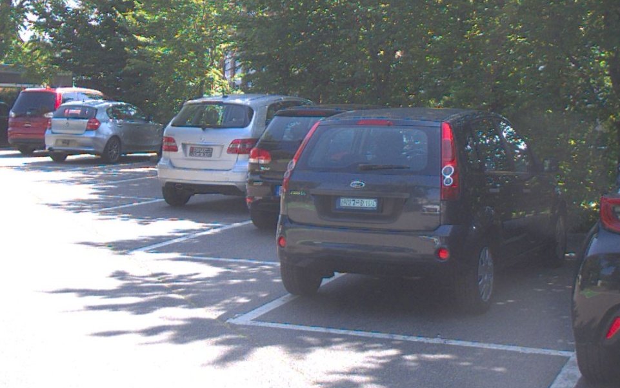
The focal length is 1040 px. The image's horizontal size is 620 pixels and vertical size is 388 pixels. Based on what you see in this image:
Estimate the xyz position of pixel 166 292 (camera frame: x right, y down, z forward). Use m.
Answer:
(-1.19, 0.78, 8.67)

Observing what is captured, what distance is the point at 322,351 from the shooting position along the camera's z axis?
6918mm

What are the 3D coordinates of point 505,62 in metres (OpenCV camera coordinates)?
(2.42, -1.55, 13.00)

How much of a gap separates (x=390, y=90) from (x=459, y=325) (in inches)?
391

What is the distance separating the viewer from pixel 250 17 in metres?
21.9

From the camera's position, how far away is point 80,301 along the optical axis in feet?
26.8

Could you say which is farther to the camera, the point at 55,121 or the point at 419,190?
the point at 55,121

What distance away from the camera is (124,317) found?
25.0ft

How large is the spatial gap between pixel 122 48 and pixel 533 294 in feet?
89.5

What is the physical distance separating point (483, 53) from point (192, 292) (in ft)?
23.3

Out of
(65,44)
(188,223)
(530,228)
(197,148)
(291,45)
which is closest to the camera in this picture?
(530,228)

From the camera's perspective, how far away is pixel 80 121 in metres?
24.3

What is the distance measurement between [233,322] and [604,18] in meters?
6.45

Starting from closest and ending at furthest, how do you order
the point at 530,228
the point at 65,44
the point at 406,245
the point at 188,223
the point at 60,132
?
the point at 406,245 → the point at 530,228 → the point at 188,223 → the point at 60,132 → the point at 65,44

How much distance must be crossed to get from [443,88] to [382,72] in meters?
2.40

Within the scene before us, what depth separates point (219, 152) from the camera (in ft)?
47.9

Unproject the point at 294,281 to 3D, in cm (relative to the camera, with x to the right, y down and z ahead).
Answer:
(-13, 67, 841)

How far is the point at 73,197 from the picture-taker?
657 inches

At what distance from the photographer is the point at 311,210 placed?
796 centimetres

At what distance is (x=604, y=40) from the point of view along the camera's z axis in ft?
36.6

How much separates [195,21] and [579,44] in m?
15.7

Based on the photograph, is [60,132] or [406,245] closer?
[406,245]

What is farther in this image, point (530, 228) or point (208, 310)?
point (530, 228)
